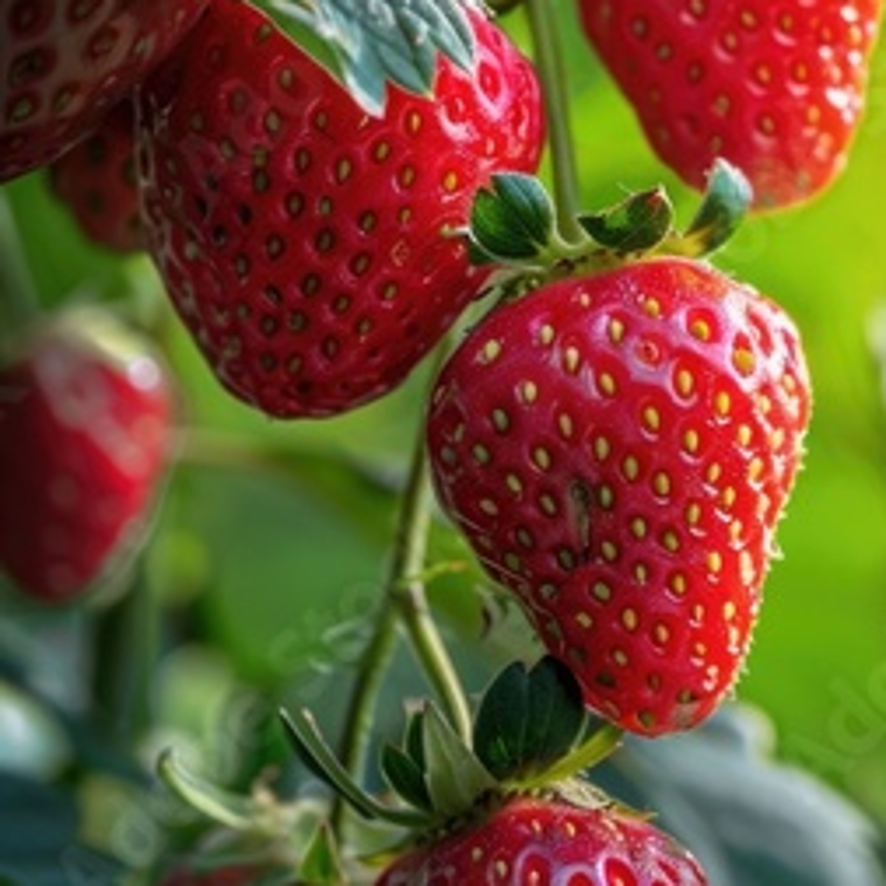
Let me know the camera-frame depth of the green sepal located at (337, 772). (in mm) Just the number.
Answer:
366
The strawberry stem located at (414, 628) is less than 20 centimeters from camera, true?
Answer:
no
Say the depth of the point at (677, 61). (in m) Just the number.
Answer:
0.40
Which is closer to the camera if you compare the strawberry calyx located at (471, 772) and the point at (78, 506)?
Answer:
strawberry calyx located at (471, 772)
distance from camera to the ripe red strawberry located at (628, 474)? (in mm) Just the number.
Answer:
358
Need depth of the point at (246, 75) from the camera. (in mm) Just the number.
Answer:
353
